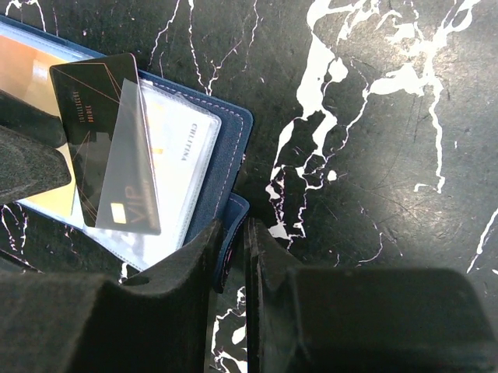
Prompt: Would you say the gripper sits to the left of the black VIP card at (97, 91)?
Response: No.

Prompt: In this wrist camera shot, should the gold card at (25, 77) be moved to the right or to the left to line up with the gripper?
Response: Right.

